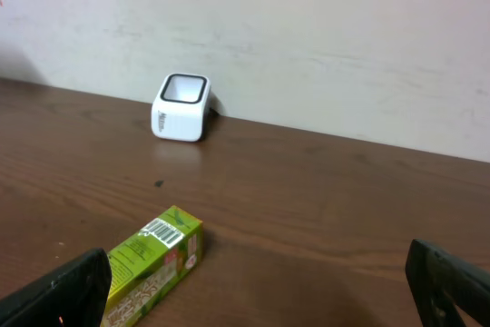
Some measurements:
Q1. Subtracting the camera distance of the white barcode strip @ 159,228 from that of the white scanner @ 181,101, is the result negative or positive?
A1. Positive.

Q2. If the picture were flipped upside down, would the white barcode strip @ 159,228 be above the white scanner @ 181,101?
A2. Yes.

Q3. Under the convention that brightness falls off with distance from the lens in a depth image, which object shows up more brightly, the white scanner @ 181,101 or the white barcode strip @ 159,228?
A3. The white barcode strip.

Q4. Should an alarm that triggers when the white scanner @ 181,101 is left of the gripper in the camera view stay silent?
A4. No.

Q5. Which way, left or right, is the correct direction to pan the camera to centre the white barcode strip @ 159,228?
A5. Left.

